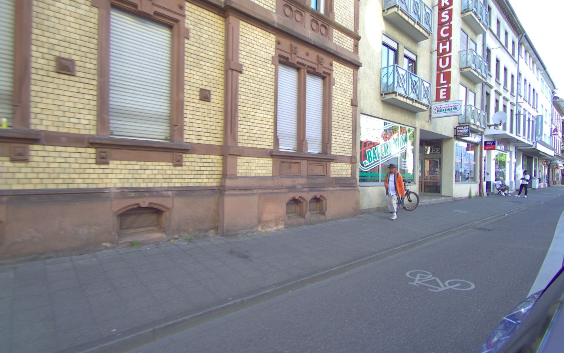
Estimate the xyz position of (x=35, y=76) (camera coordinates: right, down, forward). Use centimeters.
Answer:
(-341, -131, 411)

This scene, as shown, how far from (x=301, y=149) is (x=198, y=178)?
9.51 feet

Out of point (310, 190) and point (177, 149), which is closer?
point (177, 149)

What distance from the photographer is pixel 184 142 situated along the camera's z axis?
5.56 meters

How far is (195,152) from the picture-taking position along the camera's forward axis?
572 centimetres

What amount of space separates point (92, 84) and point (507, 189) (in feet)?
79.8

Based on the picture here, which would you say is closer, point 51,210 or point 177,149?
point 51,210

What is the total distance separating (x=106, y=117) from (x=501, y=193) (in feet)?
78.0

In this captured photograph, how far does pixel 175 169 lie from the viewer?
18.0 feet

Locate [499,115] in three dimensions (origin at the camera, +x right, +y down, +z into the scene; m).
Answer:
(13.65, -3.44, 17.98)

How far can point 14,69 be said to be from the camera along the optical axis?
402 centimetres

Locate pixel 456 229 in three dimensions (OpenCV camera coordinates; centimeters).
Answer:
(490, 148, 803)

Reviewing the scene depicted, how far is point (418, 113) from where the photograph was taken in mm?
12333

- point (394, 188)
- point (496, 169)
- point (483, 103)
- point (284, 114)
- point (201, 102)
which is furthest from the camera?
point (496, 169)

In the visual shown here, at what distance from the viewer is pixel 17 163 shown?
402cm

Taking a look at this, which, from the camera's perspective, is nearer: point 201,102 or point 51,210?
point 51,210

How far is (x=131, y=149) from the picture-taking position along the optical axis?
495 centimetres

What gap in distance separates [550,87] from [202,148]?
1950 inches

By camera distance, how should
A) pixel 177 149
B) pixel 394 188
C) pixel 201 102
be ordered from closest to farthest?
pixel 177 149
pixel 201 102
pixel 394 188

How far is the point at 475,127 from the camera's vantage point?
16.5 metres

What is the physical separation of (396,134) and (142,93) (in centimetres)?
919

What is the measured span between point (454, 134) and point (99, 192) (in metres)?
16.1

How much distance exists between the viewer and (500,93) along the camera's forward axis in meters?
21.1
